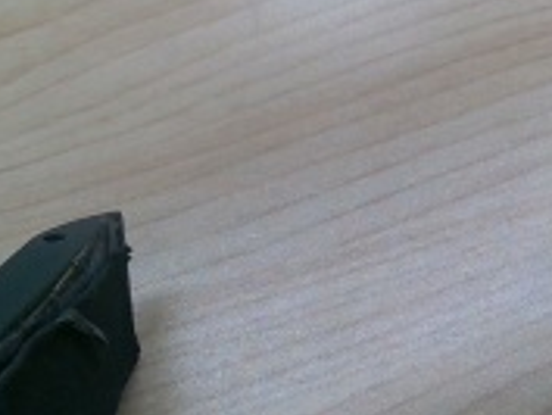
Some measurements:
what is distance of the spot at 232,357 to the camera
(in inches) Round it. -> 4 inches
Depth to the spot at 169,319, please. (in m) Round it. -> 0.11 meters
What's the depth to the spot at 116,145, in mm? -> 122 millimeters
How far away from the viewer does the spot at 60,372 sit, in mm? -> 68 millimeters
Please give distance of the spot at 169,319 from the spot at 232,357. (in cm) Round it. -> 1 centimeter
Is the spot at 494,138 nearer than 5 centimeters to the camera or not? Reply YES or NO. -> NO
